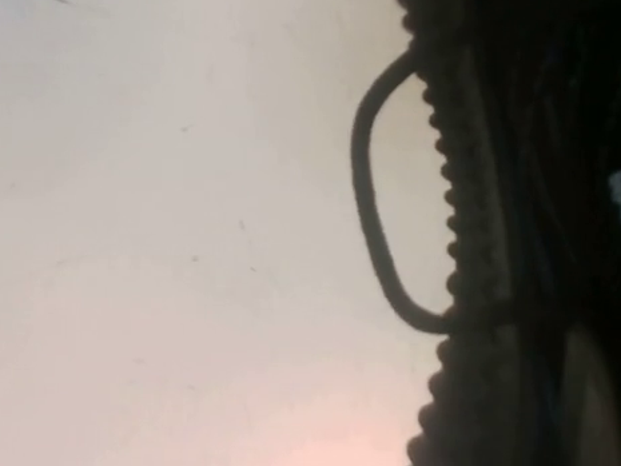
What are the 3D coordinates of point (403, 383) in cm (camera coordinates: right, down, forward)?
(4.3, 7.0, 37.2)

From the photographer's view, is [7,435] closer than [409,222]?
Yes

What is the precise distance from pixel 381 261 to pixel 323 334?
0.042m

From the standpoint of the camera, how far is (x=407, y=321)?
1.216ft

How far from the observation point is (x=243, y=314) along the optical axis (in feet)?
1.129

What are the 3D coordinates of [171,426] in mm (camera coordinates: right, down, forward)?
(-57, 80, 336)

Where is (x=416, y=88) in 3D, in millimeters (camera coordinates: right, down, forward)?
(48, -66, 366)

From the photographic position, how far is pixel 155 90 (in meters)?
0.327

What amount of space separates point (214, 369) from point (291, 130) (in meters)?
0.108

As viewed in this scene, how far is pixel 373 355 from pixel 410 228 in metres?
0.061

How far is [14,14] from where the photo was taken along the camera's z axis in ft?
1.009

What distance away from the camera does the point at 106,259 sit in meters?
0.323

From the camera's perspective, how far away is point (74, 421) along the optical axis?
323 millimetres

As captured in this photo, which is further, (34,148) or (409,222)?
(409,222)

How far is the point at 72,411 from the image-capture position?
0.322 meters

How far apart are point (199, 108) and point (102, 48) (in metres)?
0.044

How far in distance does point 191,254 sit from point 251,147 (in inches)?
2.05

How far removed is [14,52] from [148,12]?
0.178ft

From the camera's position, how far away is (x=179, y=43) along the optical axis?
12.96 inches

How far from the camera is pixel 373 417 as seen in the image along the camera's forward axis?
1.205 ft
